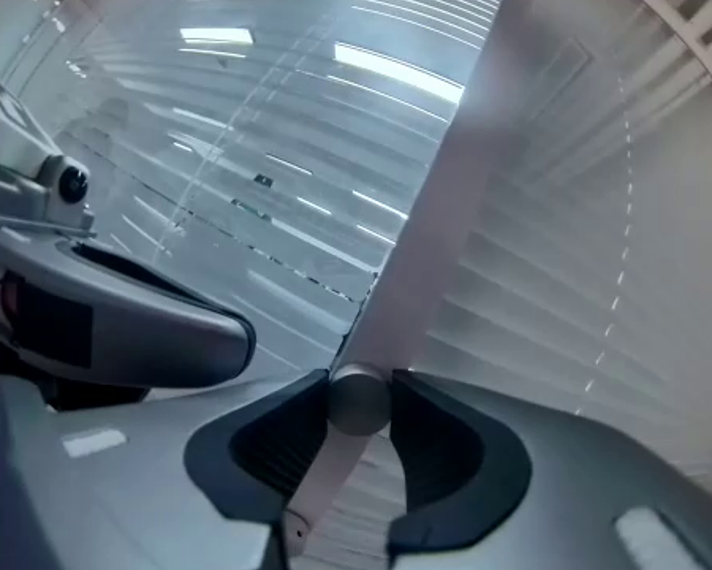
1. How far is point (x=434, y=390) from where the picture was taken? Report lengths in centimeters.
8.8 cm
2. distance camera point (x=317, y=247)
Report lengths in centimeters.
14.8 cm
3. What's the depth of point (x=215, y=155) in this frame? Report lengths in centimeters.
15.1 cm
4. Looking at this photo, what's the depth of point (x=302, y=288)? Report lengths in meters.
0.148 m
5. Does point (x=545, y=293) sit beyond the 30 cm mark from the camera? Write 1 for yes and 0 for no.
0
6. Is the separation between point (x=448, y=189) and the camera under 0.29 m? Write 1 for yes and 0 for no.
1
